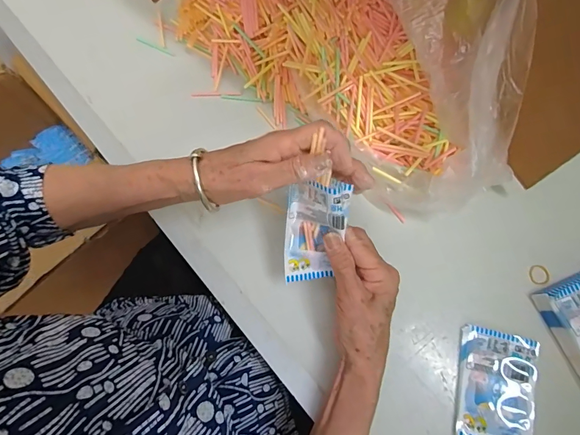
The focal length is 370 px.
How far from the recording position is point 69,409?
23.4cm

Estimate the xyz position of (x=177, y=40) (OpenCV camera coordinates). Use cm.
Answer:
(-14.9, -23.7, 49.9)

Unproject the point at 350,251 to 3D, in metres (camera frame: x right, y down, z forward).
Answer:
(0.053, 0.030, 0.319)

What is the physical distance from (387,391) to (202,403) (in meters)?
0.181

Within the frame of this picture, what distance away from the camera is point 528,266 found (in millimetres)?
385

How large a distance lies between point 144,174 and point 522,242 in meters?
0.392

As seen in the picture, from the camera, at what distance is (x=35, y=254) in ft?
1.561

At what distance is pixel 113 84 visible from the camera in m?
0.489

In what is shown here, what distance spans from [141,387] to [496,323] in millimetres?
337

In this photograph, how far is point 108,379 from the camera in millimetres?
278

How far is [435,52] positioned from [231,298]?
310 millimetres

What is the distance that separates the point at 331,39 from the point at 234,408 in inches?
16.70

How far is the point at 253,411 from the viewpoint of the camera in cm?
40.2

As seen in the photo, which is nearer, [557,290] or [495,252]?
[557,290]

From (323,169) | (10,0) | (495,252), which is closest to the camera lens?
(323,169)

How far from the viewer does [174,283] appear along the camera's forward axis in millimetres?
540

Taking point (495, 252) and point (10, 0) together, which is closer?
point (495, 252)

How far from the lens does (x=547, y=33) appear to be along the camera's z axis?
0.277m

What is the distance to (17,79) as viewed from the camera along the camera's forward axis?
66.4cm

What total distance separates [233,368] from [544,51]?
41.4cm

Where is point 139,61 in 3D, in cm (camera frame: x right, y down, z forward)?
(-19.8, -20.6, 49.7)

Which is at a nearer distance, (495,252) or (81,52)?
(495,252)

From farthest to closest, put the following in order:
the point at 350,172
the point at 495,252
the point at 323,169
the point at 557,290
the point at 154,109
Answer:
the point at 154,109
the point at 495,252
the point at 557,290
the point at 350,172
the point at 323,169
